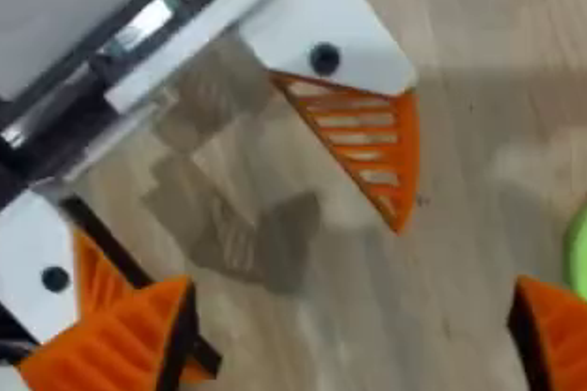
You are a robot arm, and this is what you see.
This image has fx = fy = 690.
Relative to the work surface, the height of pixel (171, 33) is 19.0 centimeters.
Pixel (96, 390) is 32.6 centimeters above the work surface.
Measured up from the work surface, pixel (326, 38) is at 17.3 centimeters.
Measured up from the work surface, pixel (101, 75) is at 19.1 centimeters.
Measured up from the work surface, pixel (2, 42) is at 21.5 centimeters.
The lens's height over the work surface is 41.7 centimeters.
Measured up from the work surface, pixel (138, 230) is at 0.0 centimeters.
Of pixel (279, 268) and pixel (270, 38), pixel (279, 268) is lower.
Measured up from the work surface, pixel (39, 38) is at 20.7 centimeters.
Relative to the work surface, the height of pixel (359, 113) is 16.4 centimeters.
